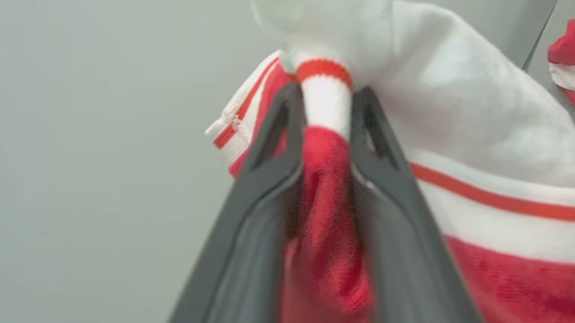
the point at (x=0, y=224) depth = 43.8 centimeters
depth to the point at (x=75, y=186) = 47.6 centimeters
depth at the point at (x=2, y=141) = 43.0 centimeters
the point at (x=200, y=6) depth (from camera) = 53.9 centimeters
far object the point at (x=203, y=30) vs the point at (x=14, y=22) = the point at (x=203, y=30)
